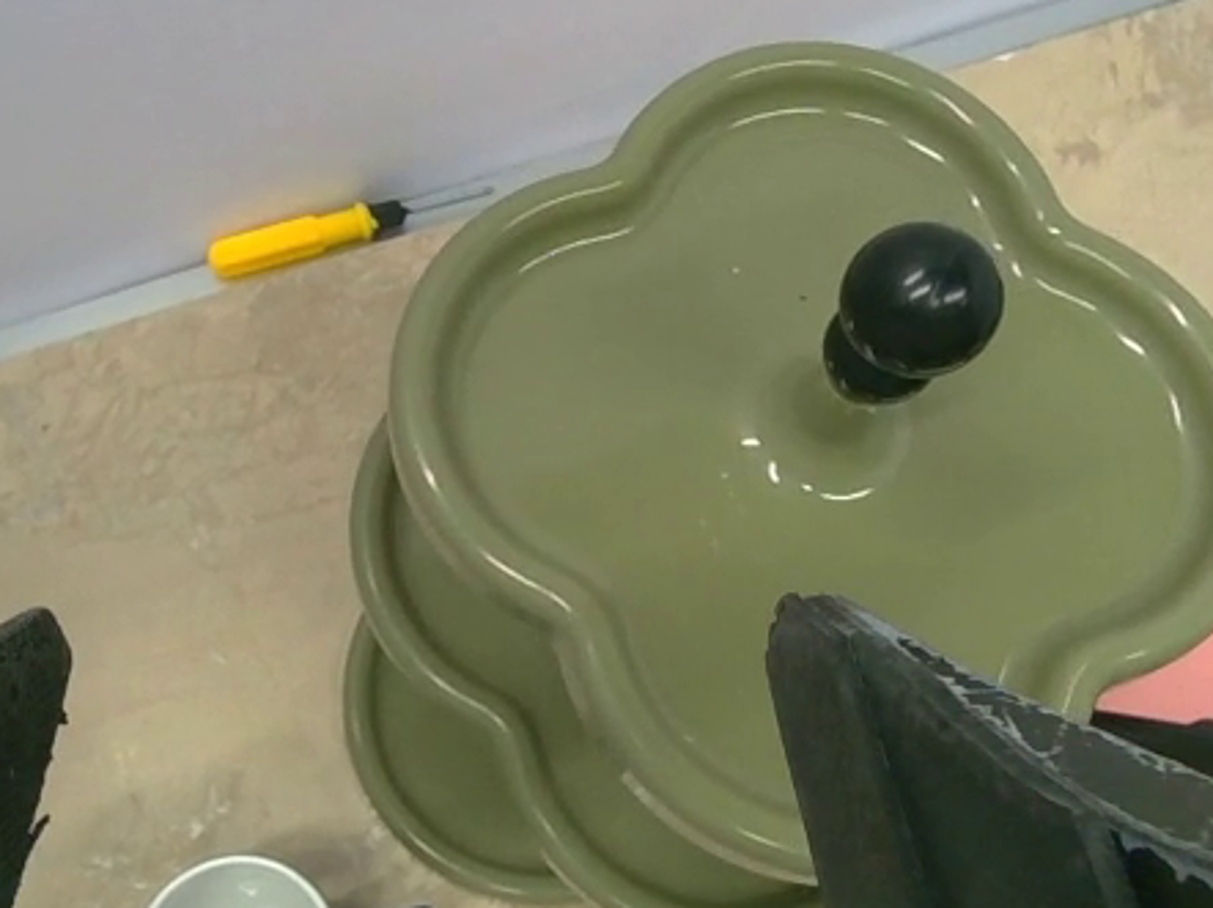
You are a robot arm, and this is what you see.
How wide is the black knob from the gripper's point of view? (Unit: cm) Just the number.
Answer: 2.9
